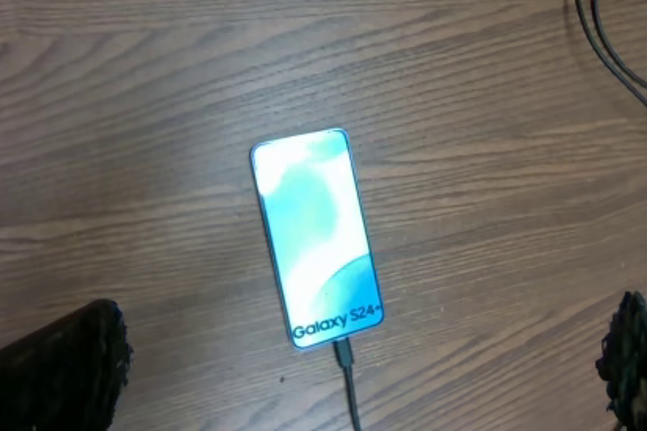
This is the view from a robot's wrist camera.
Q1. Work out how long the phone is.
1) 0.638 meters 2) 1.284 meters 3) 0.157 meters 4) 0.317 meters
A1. 3)

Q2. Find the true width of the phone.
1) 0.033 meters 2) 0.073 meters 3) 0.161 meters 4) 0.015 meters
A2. 2)

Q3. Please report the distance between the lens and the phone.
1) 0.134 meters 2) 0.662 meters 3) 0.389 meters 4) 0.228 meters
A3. 3)

